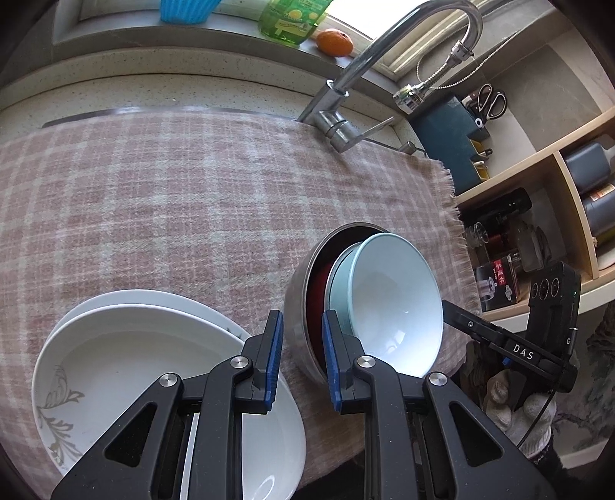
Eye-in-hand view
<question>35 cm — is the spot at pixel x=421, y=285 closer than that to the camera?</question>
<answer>yes</answer>
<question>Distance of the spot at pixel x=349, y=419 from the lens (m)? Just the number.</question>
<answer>0.203</answer>
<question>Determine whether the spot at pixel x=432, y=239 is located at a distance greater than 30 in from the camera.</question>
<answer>no</answer>
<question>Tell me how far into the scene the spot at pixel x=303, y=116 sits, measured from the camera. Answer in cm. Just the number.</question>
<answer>29.8</answer>
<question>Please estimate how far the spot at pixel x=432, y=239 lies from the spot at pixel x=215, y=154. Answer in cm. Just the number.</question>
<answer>37.9</answer>
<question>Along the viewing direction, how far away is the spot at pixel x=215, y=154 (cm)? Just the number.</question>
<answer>21.4</answer>
